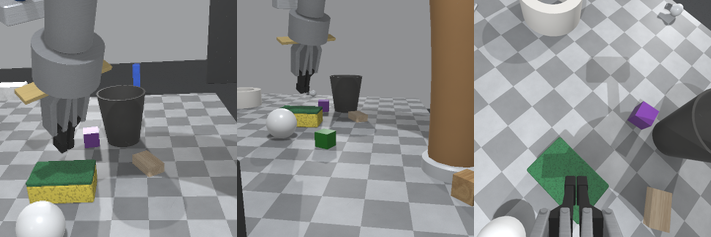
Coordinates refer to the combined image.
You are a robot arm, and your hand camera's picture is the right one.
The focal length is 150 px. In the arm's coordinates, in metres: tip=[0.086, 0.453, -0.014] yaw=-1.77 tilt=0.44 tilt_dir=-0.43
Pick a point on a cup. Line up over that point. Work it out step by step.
Cup: at (709, 127)
Where the gripper would land: (572, 181)
Gap right in the picture ~ 0.205 m
Gap up in the picture ~ 0.074 m
Picture right, in the arm's axes = (cos(yaw), sin(yaw)) = (cos(-1.77), sin(-1.77)) = (-0.198, -0.980)
Picture up, in the arm's axes = (-sin(yaw), cos(yaw)) = (0.980, -0.198)
Move = gap right * picture right + gap up * picture up = 0.205 * (-0.198, -0.980) + 0.074 * (0.980, -0.198) = (0.032, -0.216) m
Goal = tip + move = (0.086, 0.453) + (0.032, -0.216) = (0.118, 0.237) m
Distance to move = sqrt(0.032**2 + (-0.216)**2) = 0.218 m
Lined up already (within 0.02 m)? 0.218 >= 0.02, so no
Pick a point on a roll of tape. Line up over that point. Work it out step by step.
Roll of tape: at (551, 16)
Where the gripper would land: (572, 181)
Gap right in the picture ~ -0.037 m
Gap up in the picture ~ 0.258 m
Picture right, in the arm's axes = (cos(yaw), sin(yaw)) = (cos(-1.77), sin(-1.77)) = (-0.198, -0.980)
Picture up, in the arm's axes = (-sin(yaw), cos(yaw)) = (0.980, -0.198)
Move = gap right * picture right + gap up * picture up = -0.037 * (-0.198, -0.980) + 0.258 * (0.980, -0.198) = (0.260, -0.015) m
Goal = tip + move = (0.086, 0.453) + (0.260, -0.015) = (0.346, 0.438) m
Distance to move = sqrt(0.260**2 + (-0.015)**2) = 0.260 m
Lined up already (within 0.02 m)? 0.260 >= 0.02, so no
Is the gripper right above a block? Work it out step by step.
Block: at (657, 209)
Where the gripper would land: (572, 181)
Gap right in the picture ~ 0.124 m
Gap up in the picture ~ -0.041 m
Picture right, in the arm's axes = (cos(yaw), sin(yaw)) = (cos(-1.77), sin(-1.77)) = (-0.198, -0.980)
Picture up, in the arm's axes = (-sin(yaw), cos(yaw)) = (0.980, -0.198)
Move = gap right * picture right + gap up * picture up = 0.124 * (-0.198, -0.980) + (-0.041) * (0.980, -0.198) = (-0.065, -0.113) m
Goal = tip + move = (0.086, 0.453) + (-0.065, -0.113) = (0.021, 0.340) m
Distance to move = sqrt((-0.065)**2 + (-0.113)**2) = 0.130 m
Lined up (within 0.02 m)? 0.130 >= 0.02, so no
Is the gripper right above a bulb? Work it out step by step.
Bulb: at (674, 9)
Where the gripper would land: (572, 181)
Gap right in the picture ~ 0.219 m
Gap up in the picture ~ 0.339 m
Picture right, in the arm's axes = (cos(yaw), sin(yaw)) = (cos(-1.77), sin(-1.77)) = (-0.198, -0.980)
Picture up, in the arm's axes = (-sin(yaw), cos(yaw)) = (0.980, -0.198)
Move = gap right * picture right + gap up * picture up = 0.219 * (-0.198, -0.980) + 0.339 * (0.980, -0.198) = (0.289, -0.282) m
Goal = tip + move = (0.086, 0.453) + (0.289, -0.282) = (0.375, 0.171) m
Distance to move = sqrt(0.289**2 + (-0.282)**2) = 0.404 m
Lined up (within 0.02 m)? 0.404 >= 0.02, so no
